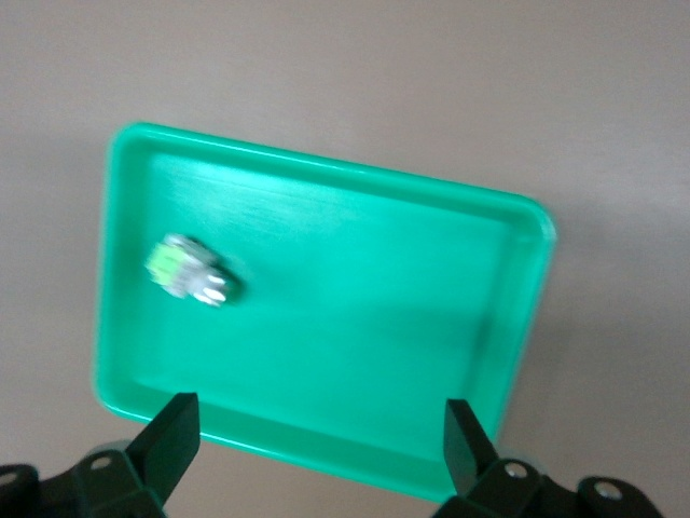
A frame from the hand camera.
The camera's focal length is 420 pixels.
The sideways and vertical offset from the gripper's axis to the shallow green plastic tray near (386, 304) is 41 mm right and 14 mm up.
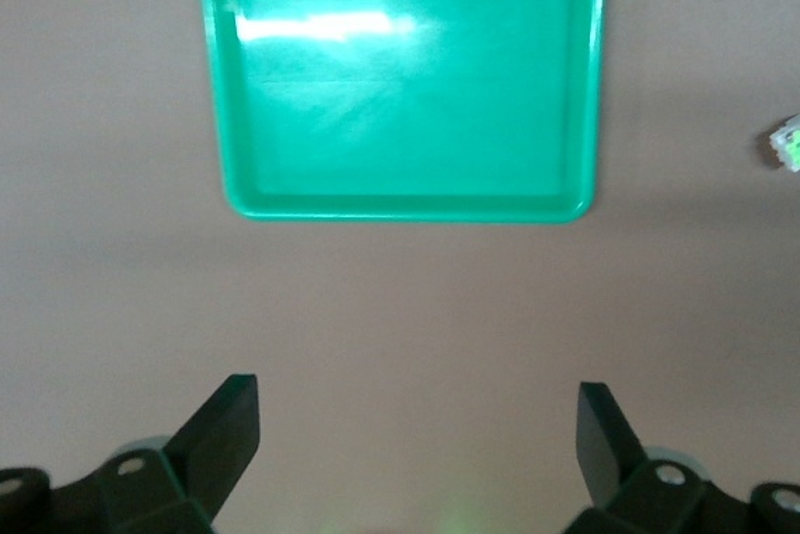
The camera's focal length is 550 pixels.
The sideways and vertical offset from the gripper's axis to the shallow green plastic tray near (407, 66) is 31 mm left and 158 mm up.
